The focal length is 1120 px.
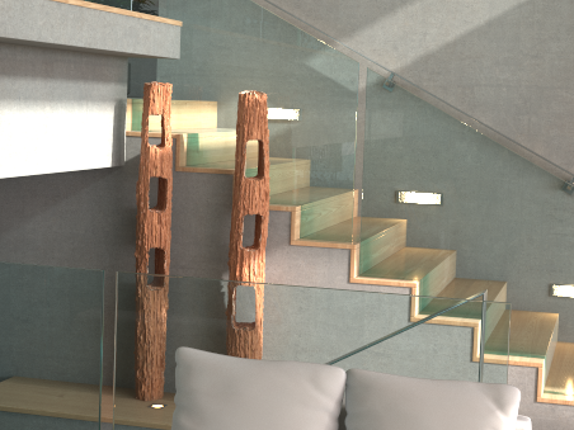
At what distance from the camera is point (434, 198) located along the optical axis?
18.5ft

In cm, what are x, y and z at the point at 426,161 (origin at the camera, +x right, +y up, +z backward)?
(70, 27, -564)

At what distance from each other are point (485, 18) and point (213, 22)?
6.04ft

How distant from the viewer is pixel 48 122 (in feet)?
17.1

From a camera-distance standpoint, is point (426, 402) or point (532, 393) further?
point (532, 393)

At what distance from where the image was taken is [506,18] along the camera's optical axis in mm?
6753

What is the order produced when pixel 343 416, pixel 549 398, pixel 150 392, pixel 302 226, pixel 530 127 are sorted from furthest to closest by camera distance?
pixel 530 127 → pixel 302 226 → pixel 549 398 → pixel 150 392 → pixel 343 416

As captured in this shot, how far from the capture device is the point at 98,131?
569 centimetres

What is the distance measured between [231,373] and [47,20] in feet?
6.83

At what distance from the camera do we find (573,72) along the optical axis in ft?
21.9

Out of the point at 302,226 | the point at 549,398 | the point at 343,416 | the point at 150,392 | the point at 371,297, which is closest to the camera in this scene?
the point at 343,416

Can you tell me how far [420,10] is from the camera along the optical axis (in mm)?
6901

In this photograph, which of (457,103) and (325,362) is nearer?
(325,362)

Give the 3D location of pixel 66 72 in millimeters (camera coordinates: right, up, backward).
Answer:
(-1036, 672, -5332)

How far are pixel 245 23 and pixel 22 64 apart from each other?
1.35 metres

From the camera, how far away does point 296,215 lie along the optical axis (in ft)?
19.0

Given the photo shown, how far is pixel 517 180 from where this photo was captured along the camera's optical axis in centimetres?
552

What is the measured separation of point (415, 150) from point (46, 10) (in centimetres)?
203

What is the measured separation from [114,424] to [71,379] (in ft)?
0.71

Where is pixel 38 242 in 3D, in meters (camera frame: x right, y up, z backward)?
(-1.35, -0.15, -6.21)

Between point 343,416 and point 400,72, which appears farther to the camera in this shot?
point 400,72

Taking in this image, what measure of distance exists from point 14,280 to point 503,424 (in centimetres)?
188

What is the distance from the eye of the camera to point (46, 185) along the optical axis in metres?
6.17
